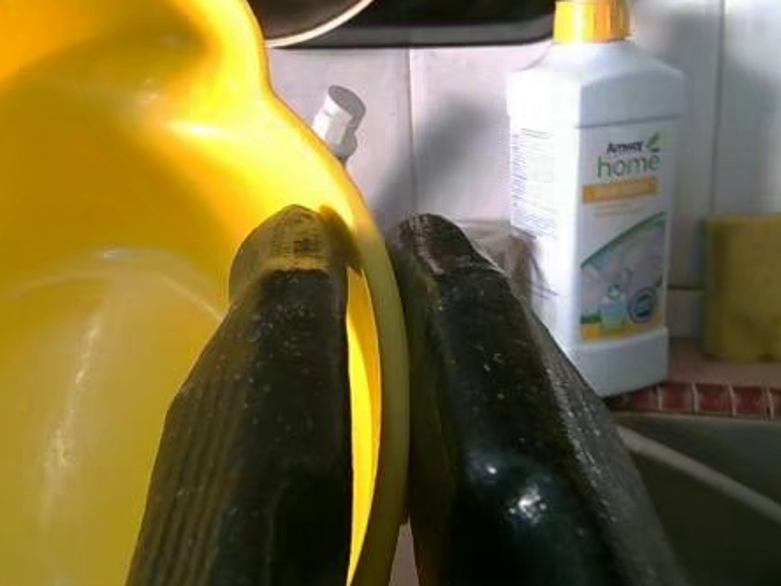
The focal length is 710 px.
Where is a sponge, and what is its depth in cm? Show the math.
Pixel: (767, 261)
Edges: (769, 217), (769, 358)
Apparent size = 358 - 217 = 141 px
Real size: about 8.8 cm
Distance from the camera = focal length * real size / apparent size = 710 * 8.8 / 141 = 44.3 cm
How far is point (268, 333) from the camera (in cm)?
6.7
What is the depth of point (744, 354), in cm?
43.4
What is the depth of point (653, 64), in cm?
37.5
